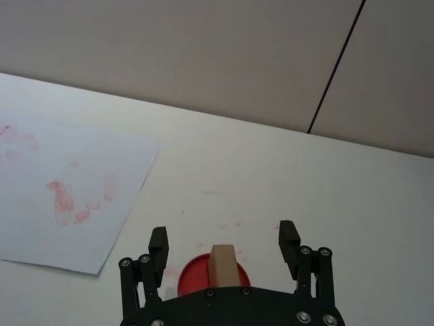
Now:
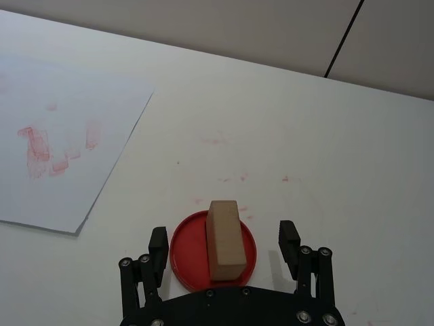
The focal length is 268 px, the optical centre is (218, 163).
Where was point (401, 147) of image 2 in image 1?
[375, 193]
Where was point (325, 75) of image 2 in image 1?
[308, 131]
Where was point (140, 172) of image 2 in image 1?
[151, 219]
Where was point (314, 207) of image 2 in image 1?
hidden
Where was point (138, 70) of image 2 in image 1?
[147, 129]
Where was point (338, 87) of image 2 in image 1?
[318, 141]
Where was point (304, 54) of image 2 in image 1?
[288, 114]
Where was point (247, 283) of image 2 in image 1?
hidden
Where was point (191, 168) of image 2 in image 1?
[194, 216]
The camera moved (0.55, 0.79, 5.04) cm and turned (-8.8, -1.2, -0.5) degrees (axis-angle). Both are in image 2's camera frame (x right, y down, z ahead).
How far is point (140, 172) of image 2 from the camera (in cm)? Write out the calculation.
Match in image 1: (151, 219)
Lens distortion: small
With the camera's turn undone = (151, 219) rotated by (8.8, 1.2, 0.5) degrees = (158, 176)
Parallax in x = 158 - 140 = 18 px
Pixels from centre = 158 - 218 = -60 px
Depth = (focal length * move right - pixels from centre * move ahead) / parallax = (268 * 0.55 - (-60) * 5.04) / 18 = (147.4 - (-302.4)) / 18 = 449.8 / 18 = 25.0 cm
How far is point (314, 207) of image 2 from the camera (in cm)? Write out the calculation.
Match in image 1: hidden, so can't triangulate
Depth by eye ~ 26.4 cm
